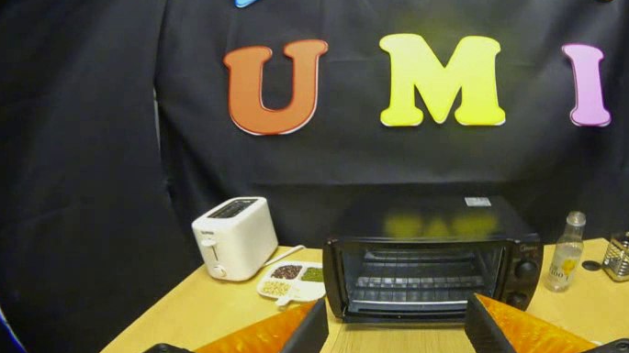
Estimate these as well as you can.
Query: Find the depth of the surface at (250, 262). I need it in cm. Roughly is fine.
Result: 65 centimeters.
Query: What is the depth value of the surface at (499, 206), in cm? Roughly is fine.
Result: 46 centimeters.
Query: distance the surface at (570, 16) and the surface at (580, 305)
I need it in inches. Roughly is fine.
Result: 37 inches.
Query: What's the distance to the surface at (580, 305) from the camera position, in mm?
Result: 321 millimeters.
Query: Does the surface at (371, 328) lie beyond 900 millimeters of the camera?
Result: No.
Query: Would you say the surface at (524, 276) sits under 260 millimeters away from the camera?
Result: No.
